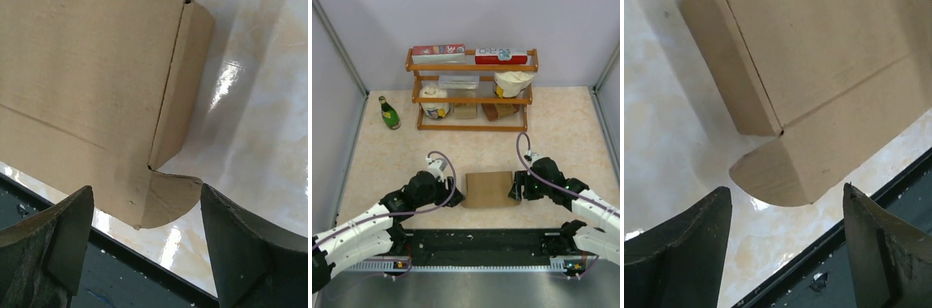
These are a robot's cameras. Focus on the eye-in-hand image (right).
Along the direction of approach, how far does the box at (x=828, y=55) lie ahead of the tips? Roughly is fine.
The approach depth from the fingertips to the box at (x=828, y=55) is about 9 cm.

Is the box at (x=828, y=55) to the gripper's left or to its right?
To center on the box at (x=828, y=55), the arm must translate right.

